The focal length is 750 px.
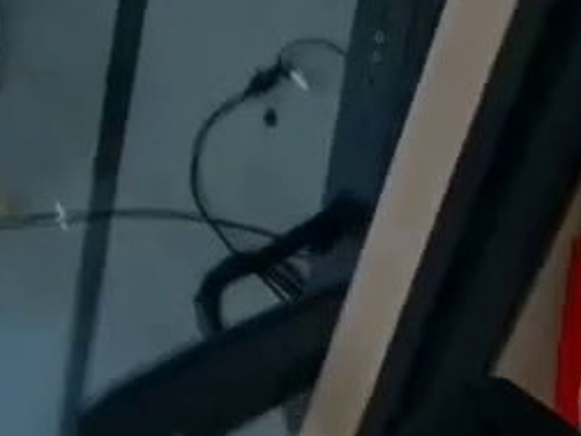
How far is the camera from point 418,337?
0.508ft

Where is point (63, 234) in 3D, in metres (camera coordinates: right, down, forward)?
(-0.475, 0.039, 1.674)

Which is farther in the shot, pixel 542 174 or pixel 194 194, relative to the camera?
pixel 194 194

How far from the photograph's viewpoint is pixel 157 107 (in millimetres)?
1425

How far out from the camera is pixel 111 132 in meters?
1.514

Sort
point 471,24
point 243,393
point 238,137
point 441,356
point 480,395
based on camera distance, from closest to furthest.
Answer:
point 480,395
point 471,24
point 441,356
point 243,393
point 238,137

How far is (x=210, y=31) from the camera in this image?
1.309m

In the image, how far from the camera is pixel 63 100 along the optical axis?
158.5 centimetres

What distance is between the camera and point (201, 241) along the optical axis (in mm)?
1425

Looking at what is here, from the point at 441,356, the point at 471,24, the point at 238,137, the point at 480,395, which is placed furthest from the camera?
the point at 238,137

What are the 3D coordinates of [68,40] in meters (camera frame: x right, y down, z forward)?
(-0.418, -0.336, 1.537)

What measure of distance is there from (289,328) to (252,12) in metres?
1.085

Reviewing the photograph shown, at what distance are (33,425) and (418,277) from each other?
1.952 metres

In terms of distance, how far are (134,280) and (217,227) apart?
0.904ft

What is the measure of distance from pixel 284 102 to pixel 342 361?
1.089 meters

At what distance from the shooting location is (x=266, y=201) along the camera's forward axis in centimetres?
130.9

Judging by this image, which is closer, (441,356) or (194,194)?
(441,356)

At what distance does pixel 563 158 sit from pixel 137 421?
129 millimetres

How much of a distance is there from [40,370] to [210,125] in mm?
849

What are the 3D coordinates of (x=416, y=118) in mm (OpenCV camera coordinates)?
(25, -19, 148)

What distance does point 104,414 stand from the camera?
20.1 centimetres

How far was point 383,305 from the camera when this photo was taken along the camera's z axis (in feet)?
0.520

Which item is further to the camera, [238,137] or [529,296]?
[238,137]
